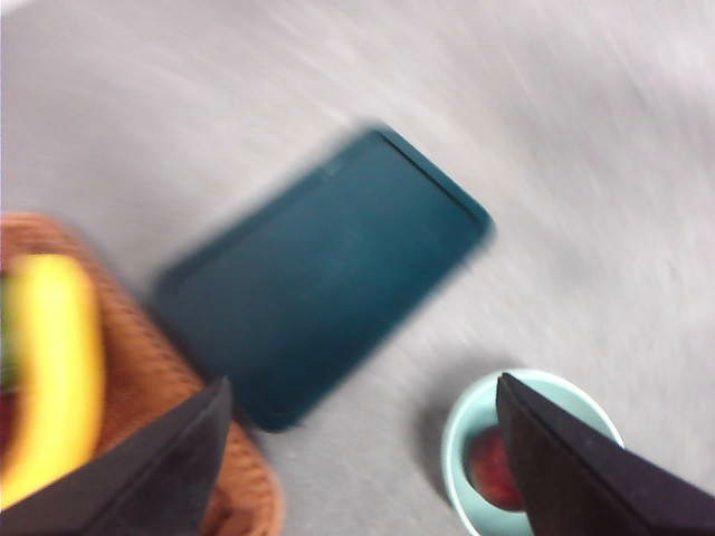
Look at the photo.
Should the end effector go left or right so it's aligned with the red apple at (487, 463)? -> Right
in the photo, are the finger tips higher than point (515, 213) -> No
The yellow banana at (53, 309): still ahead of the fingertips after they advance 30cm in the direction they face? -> No
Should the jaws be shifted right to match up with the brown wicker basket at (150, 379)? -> No
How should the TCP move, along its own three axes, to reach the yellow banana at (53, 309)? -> 19.8cm left; 6.6cm down; 18.6cm forward
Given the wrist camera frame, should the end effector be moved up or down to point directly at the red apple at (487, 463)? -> Down
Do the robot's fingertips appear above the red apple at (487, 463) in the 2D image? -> Yes
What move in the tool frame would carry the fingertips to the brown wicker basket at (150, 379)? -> 14.6cm left; 11.9cm down; 19.1cm forward
